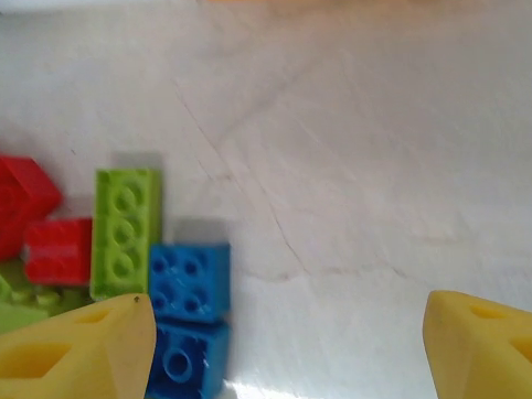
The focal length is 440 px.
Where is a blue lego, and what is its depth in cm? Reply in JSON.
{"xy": [189, 275], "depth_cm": 18.6}
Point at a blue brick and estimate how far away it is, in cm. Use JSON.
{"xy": [189, 366], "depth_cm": 18.3}
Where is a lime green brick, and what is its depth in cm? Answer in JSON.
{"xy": [27, 308], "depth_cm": 20.0}
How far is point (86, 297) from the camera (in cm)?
22.2
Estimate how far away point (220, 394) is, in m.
0.20
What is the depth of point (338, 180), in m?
0.19
